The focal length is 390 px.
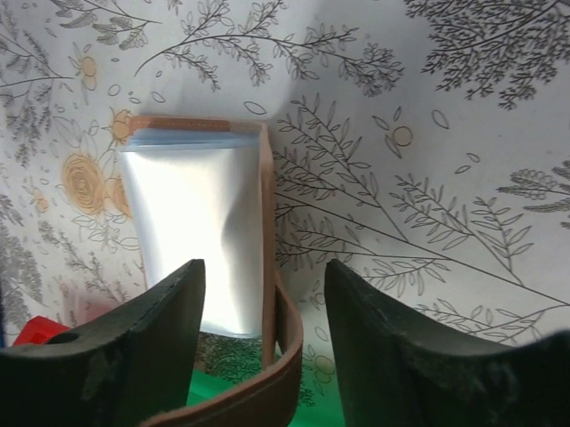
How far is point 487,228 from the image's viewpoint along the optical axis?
5.72 inches

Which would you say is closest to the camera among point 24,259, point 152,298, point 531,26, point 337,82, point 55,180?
point 152,298

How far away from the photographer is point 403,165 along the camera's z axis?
0.497 feet

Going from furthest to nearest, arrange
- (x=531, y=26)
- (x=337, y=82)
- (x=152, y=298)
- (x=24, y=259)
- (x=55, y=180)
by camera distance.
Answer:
(x=24, y=259)
(x=55, y=180)
(x=337, y=82)
(x=531, y=26)
(x=152, y=298)

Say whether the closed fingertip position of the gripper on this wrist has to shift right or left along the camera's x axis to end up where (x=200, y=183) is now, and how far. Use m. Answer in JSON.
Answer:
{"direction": "left", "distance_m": 0.027}

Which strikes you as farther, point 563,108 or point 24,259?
point 24,259

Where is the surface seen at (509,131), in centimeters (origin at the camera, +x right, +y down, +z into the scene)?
(7.6, -2.8, 13.4)

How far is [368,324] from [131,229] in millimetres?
182

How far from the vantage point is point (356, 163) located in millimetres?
159

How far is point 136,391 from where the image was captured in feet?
0.226

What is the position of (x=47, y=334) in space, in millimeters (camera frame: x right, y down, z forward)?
(-157, 80, 244)

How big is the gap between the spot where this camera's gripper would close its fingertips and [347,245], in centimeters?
4.3

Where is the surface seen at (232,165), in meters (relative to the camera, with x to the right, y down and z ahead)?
(-0.021, -0.020, 0.155)

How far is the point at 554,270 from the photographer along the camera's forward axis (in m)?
0.140

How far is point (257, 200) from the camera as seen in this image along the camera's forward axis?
16.4 cm

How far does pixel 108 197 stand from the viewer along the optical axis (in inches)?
8.98

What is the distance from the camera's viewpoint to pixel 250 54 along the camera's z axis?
16.4 cm

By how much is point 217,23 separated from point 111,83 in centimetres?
7.4

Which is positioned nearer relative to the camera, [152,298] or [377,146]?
[152,298]

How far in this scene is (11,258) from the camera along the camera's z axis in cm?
29.9

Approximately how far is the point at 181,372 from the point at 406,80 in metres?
0.123

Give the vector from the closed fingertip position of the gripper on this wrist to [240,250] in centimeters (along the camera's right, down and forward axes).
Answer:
(-1.2, -0.4, 2.1)

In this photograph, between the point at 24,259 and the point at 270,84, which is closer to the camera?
the point at 270,84

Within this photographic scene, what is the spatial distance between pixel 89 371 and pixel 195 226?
0.397 feet

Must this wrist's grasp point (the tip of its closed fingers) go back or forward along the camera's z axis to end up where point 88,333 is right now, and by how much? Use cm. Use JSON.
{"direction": "back", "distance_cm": 7.4}

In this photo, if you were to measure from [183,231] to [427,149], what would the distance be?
0.108 metres

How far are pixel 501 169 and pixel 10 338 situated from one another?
410 millimetres
